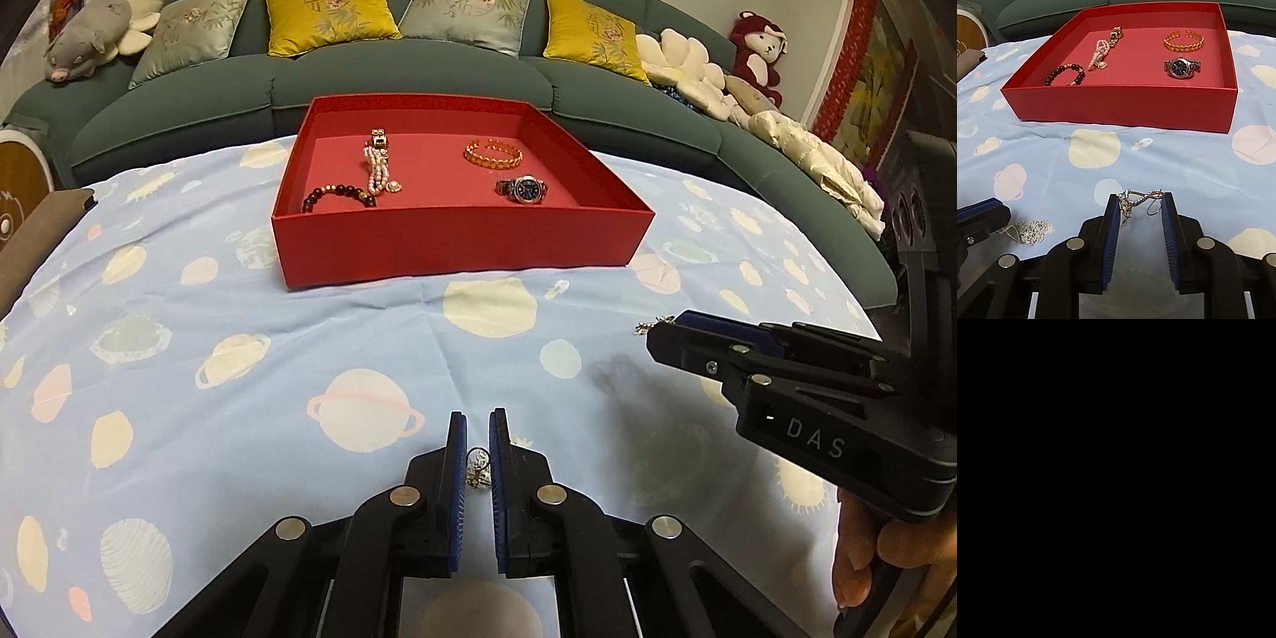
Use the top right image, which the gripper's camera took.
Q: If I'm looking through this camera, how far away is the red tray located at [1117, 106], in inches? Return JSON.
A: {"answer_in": 7.8}
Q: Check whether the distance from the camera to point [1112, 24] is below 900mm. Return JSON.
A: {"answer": true}
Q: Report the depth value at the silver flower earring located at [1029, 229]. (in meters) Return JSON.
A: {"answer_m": 0.176}
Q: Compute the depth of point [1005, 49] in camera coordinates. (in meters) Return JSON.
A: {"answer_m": 0.453}
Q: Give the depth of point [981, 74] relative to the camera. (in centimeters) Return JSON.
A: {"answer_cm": 39.7}
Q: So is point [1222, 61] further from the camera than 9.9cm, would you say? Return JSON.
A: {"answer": true}
